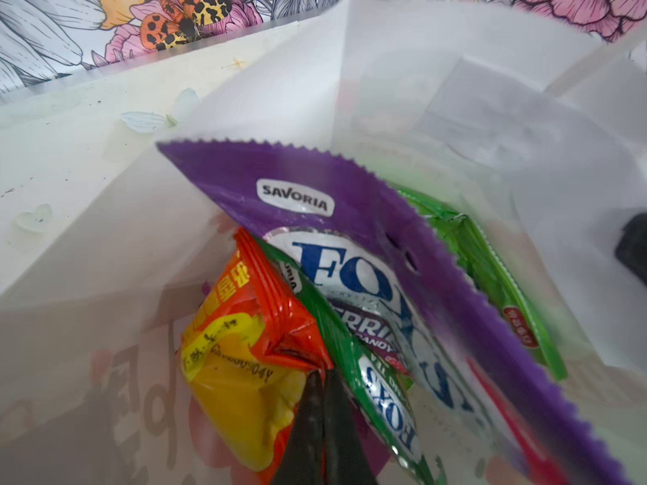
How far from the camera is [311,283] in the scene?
10.7 centimetres

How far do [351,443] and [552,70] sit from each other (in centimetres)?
10.8

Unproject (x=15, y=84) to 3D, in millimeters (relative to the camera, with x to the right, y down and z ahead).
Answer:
(-426, -205, 373)

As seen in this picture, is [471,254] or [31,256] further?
[31,256]

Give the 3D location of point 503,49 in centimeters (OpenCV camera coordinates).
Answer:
(5.0, -5.0, 7.4)

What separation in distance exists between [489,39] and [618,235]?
2.75 inches

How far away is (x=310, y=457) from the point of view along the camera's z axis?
0.06 meters

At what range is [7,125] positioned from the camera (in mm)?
349

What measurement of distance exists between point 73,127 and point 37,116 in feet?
0.16

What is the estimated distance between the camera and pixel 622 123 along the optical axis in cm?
7.5

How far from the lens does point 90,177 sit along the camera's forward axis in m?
0.34

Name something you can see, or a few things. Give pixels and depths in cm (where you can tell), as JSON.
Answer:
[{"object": "paper bag", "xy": [115, 260]}, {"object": "red-yellow packet", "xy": [239, 335], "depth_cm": 11.1}]

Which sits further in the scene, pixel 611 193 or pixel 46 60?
pixel 46 60

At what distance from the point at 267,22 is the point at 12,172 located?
0.46 meters

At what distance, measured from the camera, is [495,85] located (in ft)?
0.27

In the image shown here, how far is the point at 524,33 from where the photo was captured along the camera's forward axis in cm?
7.0

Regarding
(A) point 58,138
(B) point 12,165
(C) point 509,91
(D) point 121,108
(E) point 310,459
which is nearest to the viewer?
(E) point 310,459

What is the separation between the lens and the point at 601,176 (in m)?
0.09
